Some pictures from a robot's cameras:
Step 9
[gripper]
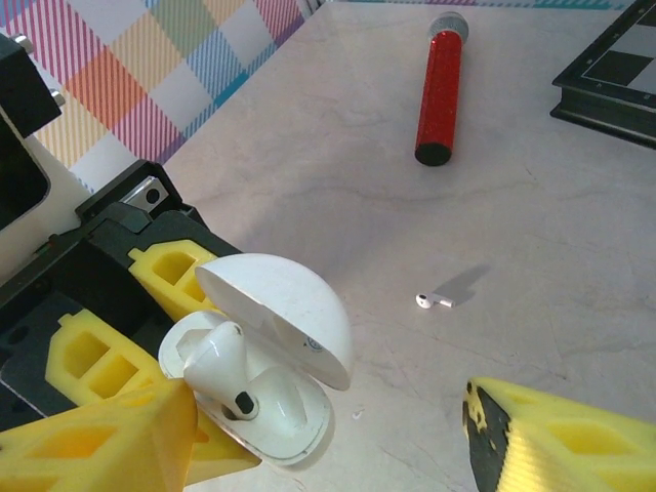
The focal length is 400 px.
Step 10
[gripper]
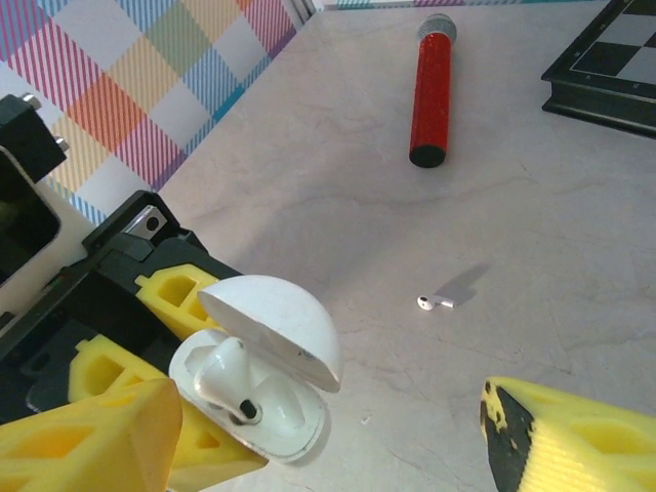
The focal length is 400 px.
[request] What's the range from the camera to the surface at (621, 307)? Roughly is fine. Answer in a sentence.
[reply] Relative to the camera, the surface at (621, 307) sits at a depth of 298 mm.
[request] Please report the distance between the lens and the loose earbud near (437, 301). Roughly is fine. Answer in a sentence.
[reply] Along the camera's viewing axis, the loose earbud near (437, 301) is 363 mm out.
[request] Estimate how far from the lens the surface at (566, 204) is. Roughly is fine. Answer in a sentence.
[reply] The distance between the lens and the surface at (566, 204) is 359 mm.
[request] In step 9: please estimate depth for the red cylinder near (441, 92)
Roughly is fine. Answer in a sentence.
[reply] The scene depth at the red cylinder near (441, 92) is 453 mm.
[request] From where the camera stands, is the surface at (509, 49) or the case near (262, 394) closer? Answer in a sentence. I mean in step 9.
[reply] Between the surface at (509, 49) and the case near (262, 394), the lens is nearest to the case near (262, 394).
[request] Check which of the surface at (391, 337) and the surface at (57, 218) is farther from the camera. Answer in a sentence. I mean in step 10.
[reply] When the surface at (391, 337) and the surface at (57, 218) are compared by camera distance, the farther is the surface at (391, 337).
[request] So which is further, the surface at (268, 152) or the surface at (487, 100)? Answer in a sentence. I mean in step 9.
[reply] Comparing the surface at (268, 152) with the surface at (487, 100), the object at greater depth is the surface at (268, 152).
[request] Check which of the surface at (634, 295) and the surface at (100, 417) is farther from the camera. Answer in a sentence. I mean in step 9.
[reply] Between the surface at (634, 295) and the surface at (100, 417), the greater distance from the camera belongs to the surface at (634, 295).
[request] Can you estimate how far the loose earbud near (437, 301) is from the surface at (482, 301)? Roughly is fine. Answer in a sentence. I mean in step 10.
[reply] The distance of the surface at (482, 301) from the loose earbud near (437, 301) is about 38 mm.
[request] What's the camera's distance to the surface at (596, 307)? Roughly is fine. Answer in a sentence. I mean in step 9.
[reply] As far as I can tell, the surface at (596, 307) is 309 mm from the camera.
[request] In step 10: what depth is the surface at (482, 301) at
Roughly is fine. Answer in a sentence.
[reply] The surface at (482, 301) lies at roughly 346 mm from the camera.
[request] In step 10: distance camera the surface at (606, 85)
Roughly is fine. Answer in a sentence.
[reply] The surface at (606, 85) lies at roughly 356 mm from the camera.
